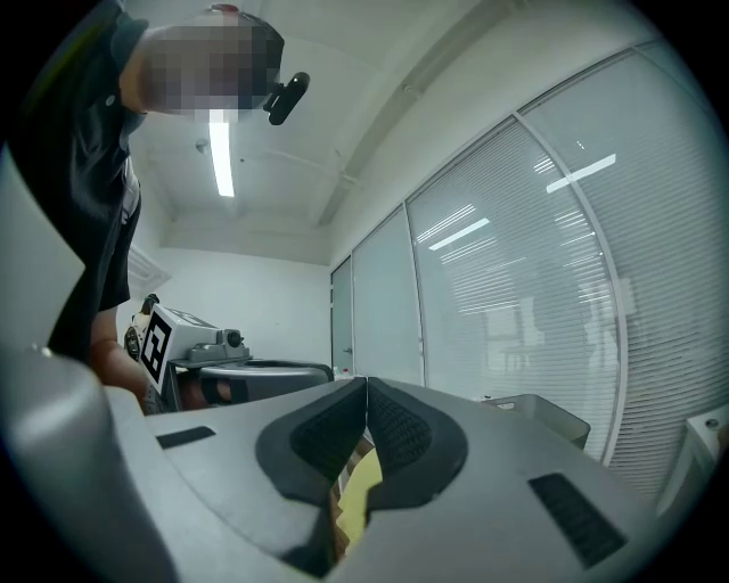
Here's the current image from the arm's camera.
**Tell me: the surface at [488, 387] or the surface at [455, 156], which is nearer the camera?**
the surface at [488, 387]

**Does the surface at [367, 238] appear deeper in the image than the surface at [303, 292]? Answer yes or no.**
no

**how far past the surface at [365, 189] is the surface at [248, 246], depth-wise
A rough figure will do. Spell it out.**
thirty-nine centimetres

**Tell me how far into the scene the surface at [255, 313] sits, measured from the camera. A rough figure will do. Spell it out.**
two hundred forty-four centimetres

